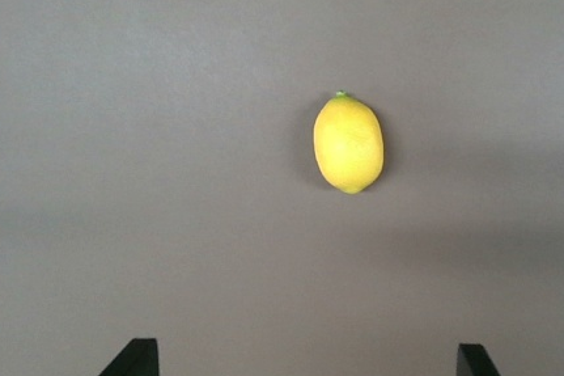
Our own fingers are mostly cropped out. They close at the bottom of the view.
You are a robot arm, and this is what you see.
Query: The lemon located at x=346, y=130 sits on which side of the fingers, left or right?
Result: right
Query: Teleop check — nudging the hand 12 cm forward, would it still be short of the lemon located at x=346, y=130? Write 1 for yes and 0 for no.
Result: 1
